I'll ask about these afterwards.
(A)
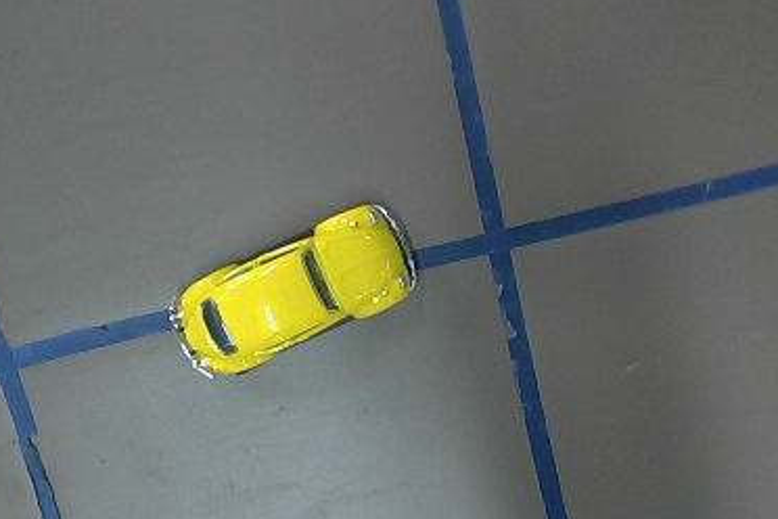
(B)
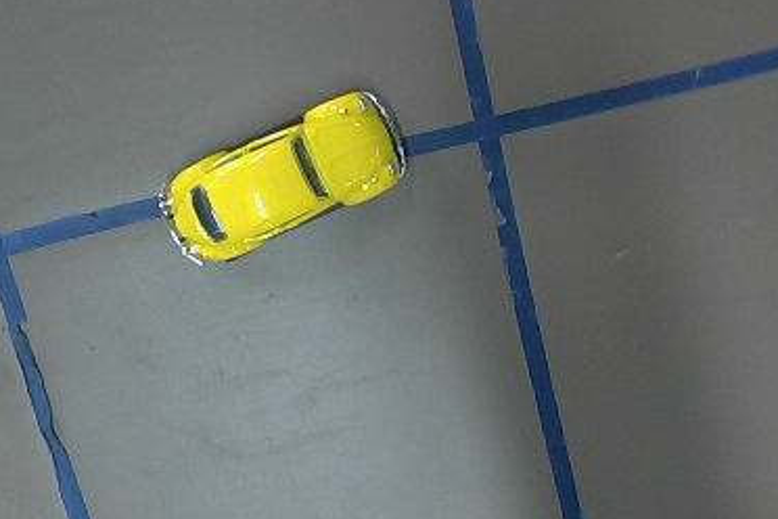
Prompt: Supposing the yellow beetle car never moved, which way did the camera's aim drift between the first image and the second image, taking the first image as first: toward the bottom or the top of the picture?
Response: the bottom

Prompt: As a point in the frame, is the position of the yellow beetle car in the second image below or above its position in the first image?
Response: above

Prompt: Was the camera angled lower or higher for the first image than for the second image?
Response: higher

